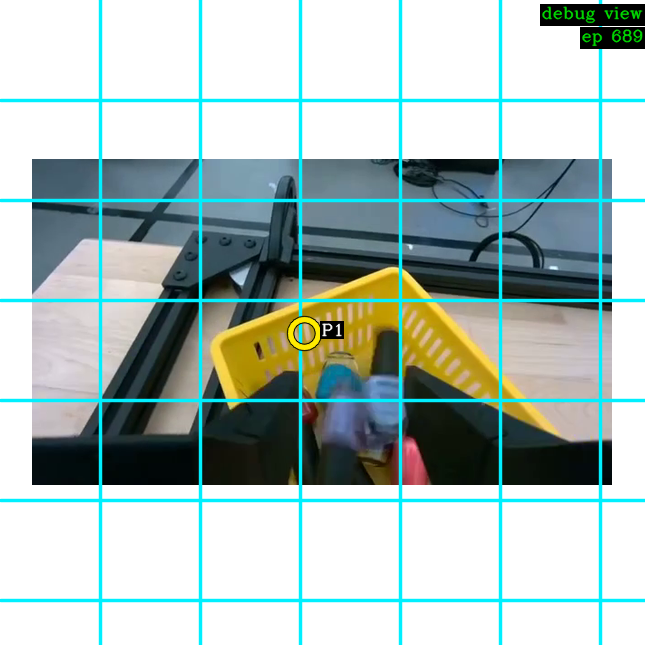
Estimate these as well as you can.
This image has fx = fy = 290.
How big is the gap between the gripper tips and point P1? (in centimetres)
5.9
